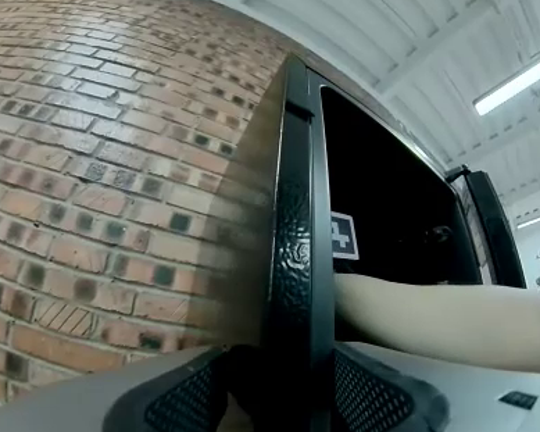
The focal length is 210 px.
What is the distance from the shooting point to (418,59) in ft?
4.46

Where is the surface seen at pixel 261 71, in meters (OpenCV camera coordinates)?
(-0.042, -0.628, 0.824)

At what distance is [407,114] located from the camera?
189.2 cm

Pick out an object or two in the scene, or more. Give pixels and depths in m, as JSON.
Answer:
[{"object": "open door", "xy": [294, 231], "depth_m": 0.102}]

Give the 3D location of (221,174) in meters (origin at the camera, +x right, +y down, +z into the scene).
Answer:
(-0.124, -0.107, 0.529)

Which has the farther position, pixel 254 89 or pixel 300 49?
pixel 300 49

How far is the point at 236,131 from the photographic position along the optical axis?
61.5cm

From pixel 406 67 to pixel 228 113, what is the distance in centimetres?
187.5

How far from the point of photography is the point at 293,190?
110 millimetres

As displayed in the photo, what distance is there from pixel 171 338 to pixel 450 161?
348.3 cm

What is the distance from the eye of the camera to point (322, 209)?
0.11 m

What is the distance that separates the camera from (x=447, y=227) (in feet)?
0.94

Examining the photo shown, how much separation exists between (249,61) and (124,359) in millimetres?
1080

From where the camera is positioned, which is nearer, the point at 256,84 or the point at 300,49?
the point at 256,84

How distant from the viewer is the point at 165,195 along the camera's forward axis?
1.452ft

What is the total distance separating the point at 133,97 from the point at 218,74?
12.87 inches

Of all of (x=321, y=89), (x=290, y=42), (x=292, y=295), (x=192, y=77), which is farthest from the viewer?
(x=290, y=42)

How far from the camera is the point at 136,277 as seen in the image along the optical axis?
35.4cm
